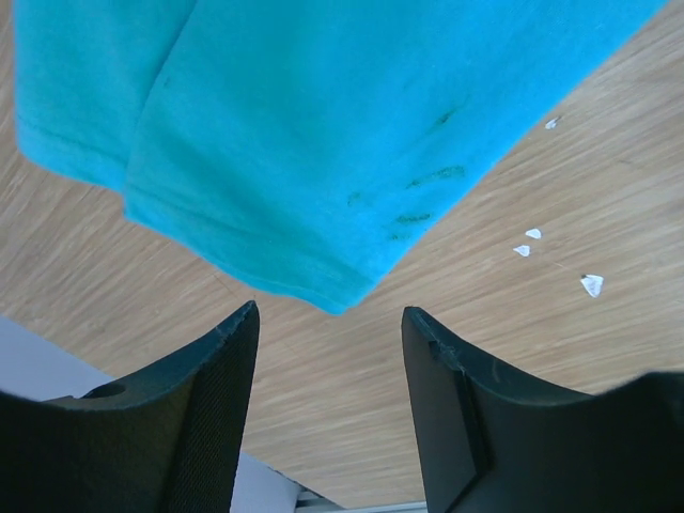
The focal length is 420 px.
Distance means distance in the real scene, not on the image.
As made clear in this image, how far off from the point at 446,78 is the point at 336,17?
1.66 inches

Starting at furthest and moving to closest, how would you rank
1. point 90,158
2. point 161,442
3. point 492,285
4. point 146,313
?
1. point 146,313
2. point 492,285
3. point 90,158
4. point 161,442

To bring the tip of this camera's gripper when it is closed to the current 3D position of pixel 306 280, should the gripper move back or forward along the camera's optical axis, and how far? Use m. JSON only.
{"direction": "forward", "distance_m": 0.060}

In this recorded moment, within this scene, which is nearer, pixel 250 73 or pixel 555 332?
pixel 250 73

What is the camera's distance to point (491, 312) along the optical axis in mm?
224

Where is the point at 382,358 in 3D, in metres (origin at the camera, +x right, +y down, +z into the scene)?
(0.025, 0.063, 0.267)

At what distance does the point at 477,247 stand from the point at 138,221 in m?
0.157

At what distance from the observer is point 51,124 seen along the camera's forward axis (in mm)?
173

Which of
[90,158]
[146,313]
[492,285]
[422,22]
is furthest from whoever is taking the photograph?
[146,313]

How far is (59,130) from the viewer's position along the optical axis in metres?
0.174

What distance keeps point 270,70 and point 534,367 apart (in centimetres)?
21.8

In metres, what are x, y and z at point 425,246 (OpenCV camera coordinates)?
(0.039, -0.006, 0.199)

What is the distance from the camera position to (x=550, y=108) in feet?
0.475

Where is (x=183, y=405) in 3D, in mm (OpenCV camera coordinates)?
(-28, 25, 72)

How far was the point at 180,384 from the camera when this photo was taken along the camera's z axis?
77mm

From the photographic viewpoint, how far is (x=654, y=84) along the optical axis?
0.452ft

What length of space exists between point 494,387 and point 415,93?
110mm

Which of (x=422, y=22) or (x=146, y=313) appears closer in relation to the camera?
(x=422, y=22)

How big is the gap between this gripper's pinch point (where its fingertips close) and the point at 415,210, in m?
0.060

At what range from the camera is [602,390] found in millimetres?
256

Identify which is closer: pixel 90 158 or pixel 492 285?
pixel 90 158

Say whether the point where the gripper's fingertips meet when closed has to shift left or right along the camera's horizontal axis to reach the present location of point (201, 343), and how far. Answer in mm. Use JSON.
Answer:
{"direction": "left", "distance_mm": 31}

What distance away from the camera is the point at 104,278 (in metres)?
0.255

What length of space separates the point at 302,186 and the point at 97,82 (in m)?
0.089

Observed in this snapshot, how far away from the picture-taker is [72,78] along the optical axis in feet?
0.533

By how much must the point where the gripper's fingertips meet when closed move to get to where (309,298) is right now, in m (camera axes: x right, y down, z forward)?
(-0.014, 0.002, 0.066)

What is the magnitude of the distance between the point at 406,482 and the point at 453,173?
1.130 ft
